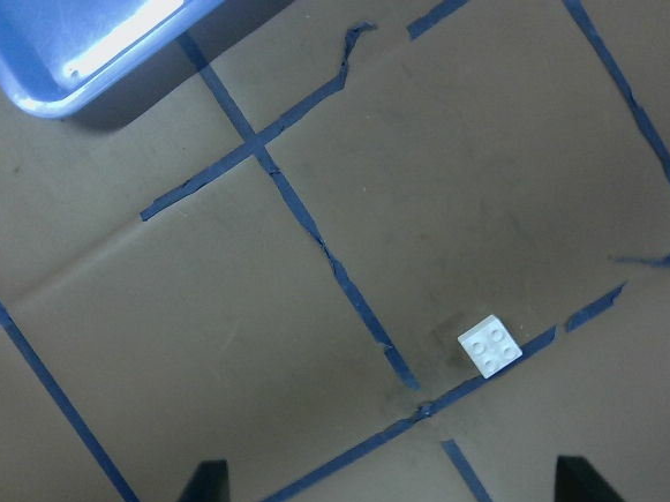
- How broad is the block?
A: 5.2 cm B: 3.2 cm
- B
